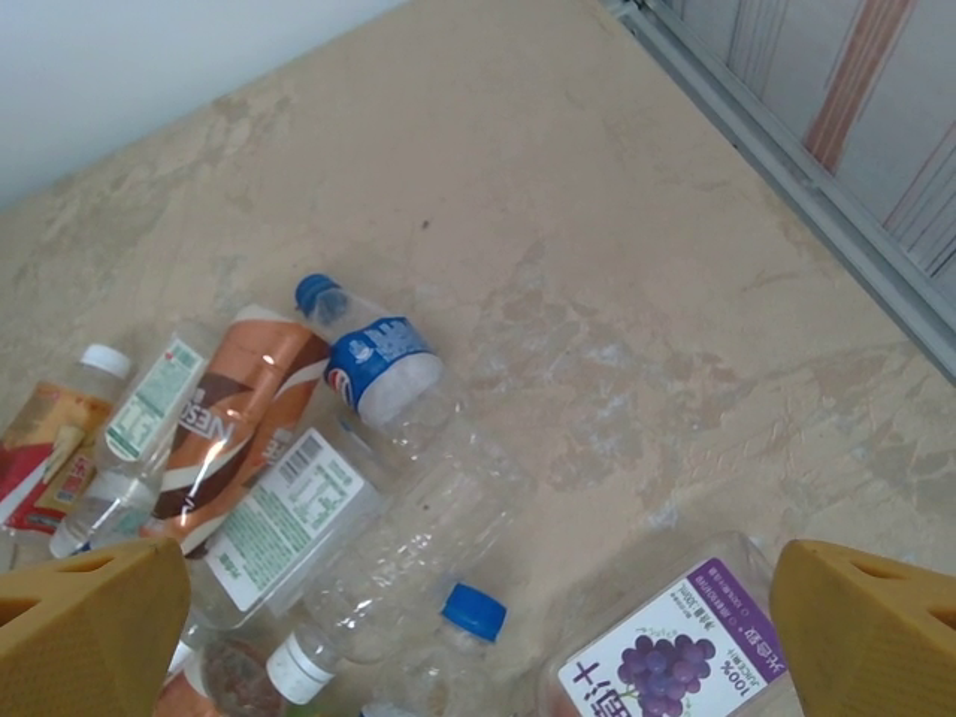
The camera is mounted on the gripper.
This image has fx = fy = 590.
If tape were laid horizontally from the left edge of the picture, which would it reach using less tape, the blue label at <395, 404> or the grape-label bottle at <687, 657>? Return JSON.
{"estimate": "the blue label"}
If y increases upward from the bottom of the image, is the y of the grape-label bottle at <687, 657> minus the y of the blue label at <395, 404> positive or negative? Return JSON.
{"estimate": "negative"}
In photo terms, if a rope tied to the grape-label bottle at <687, 657> is pulled rightwards, does the grape-label bottle at <687, 657> move away from the centre or toward the centre? Return JSON.
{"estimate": "away from the centre"}
